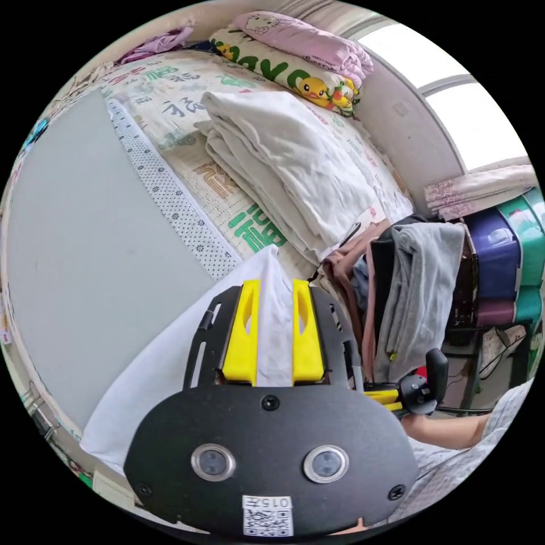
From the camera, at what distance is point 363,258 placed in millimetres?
220

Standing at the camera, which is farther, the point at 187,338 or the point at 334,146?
the point at 334,146

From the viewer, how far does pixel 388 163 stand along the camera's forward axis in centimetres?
63.7

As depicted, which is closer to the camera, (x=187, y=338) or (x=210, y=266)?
(x=187, y=338)

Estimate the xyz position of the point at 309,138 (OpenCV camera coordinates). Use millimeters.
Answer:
(51, -200, 174)

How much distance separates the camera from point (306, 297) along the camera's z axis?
0.10m

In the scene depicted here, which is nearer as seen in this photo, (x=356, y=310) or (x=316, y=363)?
(x=316, y=363)

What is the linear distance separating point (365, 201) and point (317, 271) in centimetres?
16.1

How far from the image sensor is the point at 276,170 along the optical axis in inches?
7.45

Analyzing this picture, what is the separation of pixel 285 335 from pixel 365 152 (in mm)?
763

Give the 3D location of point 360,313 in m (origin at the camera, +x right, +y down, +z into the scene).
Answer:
(0.147, 0.059, 0.241)

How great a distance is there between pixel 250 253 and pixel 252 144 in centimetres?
16.0

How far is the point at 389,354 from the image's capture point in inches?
8.11

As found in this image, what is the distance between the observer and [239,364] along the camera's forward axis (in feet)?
0.21

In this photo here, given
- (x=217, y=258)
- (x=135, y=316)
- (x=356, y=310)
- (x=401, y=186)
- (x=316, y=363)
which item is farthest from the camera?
(x=401, y=186)

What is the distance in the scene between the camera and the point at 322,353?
2.67 inches

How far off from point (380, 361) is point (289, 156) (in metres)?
0.36

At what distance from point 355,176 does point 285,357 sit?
325 mm

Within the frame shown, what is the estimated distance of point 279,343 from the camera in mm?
198

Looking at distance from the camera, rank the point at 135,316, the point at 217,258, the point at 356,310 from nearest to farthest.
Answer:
the point at 135,316
the point at 217,258
the point at 356,310

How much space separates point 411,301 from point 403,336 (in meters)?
0.06

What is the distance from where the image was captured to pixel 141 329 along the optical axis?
0.420ft

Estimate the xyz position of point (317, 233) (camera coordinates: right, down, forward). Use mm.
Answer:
(64, -64, 223)
